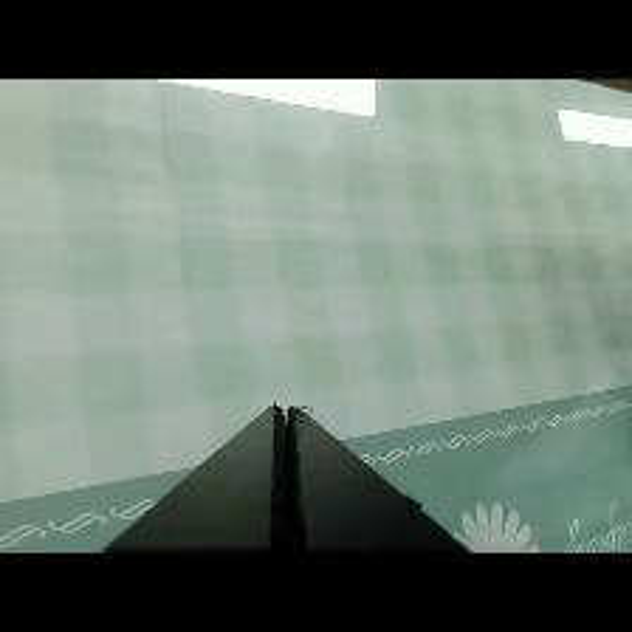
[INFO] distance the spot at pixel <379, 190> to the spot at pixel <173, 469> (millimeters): 303
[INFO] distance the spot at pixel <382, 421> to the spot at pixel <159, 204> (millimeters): 233
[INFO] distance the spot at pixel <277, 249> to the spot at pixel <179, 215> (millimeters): 80
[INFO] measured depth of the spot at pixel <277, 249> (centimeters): 51.0
